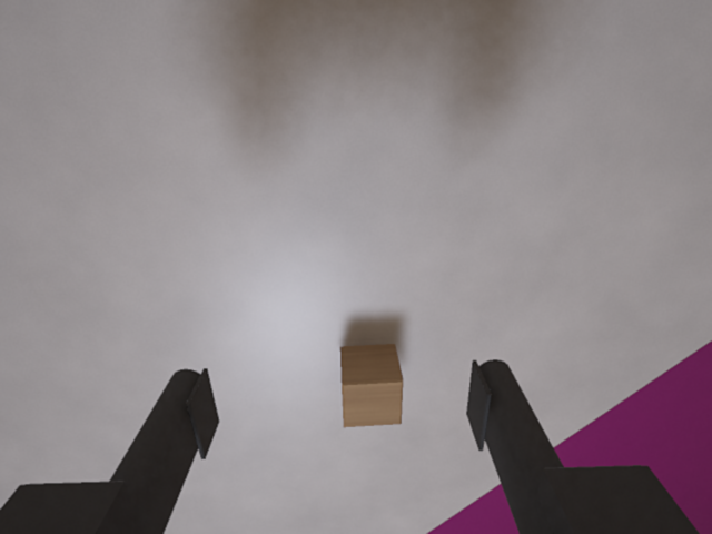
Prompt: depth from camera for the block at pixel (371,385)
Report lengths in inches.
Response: 8.1

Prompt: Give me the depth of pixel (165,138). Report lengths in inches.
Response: 7.0

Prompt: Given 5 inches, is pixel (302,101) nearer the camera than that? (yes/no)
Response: No.

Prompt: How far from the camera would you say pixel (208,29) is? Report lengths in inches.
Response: 6.3

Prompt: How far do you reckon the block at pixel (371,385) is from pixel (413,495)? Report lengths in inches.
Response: 5.6

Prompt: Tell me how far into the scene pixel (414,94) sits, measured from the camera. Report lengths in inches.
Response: 6.9

